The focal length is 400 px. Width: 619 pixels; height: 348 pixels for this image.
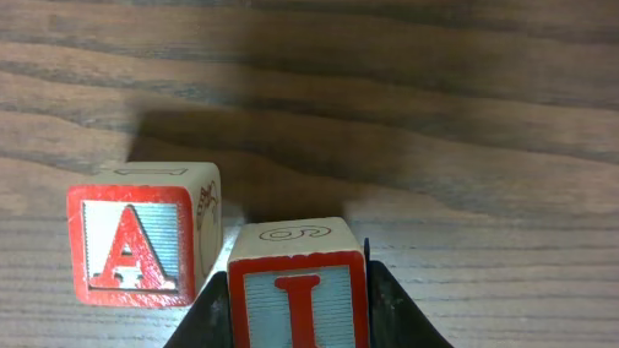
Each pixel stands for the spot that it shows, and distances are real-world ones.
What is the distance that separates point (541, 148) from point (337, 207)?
61mm

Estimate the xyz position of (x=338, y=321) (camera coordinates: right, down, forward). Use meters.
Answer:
(0.006, 0.031, 0.086)

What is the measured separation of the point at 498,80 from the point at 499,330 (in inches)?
3.04

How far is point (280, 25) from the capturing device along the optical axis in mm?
110

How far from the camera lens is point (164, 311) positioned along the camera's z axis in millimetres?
127

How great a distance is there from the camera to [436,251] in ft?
0.406

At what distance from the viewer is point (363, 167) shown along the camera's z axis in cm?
11.8

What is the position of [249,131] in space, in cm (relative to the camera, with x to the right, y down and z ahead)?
(-1.8, -1.2, 11.6)

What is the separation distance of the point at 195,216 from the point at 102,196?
2.2 cm

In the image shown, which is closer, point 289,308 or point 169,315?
point 289,308

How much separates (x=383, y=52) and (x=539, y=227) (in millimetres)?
70

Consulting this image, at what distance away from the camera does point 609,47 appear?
4.44 inches

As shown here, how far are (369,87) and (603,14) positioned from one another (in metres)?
0.066

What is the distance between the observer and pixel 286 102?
0.114 m

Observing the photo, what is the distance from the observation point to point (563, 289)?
127 mm

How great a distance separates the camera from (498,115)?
0.116 metres

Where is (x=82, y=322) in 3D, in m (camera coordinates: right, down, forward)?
(-0.074, 0.049, 0.127)

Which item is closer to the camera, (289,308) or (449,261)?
(289,308)

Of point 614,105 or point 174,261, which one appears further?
point 614,105

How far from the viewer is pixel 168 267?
0.302 feet
